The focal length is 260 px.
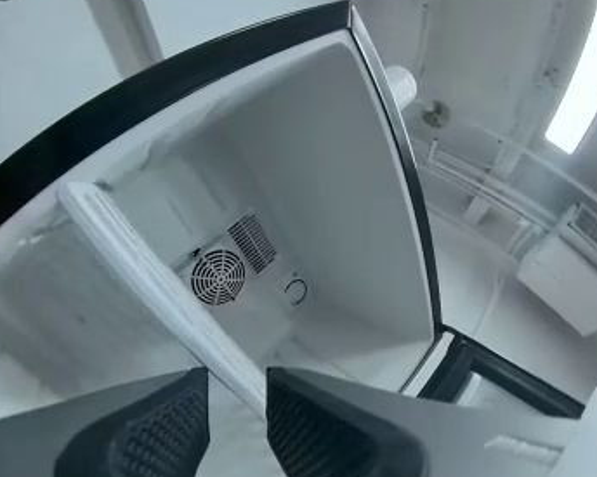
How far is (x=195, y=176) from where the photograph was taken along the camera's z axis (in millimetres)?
306

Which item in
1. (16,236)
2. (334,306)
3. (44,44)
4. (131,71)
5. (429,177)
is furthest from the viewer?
(429,177)

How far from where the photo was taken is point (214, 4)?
0.876 metres

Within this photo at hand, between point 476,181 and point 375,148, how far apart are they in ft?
7.109

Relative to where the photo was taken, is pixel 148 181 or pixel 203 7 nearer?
pixel 148 181

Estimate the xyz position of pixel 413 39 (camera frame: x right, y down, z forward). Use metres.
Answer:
(0.834, -1.319, 1.517)

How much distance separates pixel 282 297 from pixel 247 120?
0.911ft

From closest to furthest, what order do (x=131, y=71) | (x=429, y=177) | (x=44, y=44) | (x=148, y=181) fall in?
(x=148, y=181)
(x=44, y=44)
(x=131, y=71)
(x=429, y=177)

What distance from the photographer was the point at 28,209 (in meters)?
0.072

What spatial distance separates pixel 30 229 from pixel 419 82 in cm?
222.0

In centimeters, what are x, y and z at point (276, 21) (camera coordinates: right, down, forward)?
(-0.7, -12.7, 12.9)

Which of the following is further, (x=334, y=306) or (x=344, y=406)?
(x=334, y=306)

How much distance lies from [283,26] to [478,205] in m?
2.452

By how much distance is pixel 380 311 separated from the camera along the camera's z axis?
37.3cm

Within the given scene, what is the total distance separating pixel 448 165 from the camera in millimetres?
1986

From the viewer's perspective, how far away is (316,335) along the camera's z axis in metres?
0.416

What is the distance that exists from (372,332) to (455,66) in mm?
1938

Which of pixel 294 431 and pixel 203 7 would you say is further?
pixel 203 7

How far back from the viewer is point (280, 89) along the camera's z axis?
226 mm

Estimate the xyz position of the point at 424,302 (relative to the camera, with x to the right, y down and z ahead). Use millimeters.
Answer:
(151, 74, 305)

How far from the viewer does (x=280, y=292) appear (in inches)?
16.71

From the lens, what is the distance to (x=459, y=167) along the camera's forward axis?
193.8 cm

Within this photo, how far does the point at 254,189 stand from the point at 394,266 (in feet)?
0.680
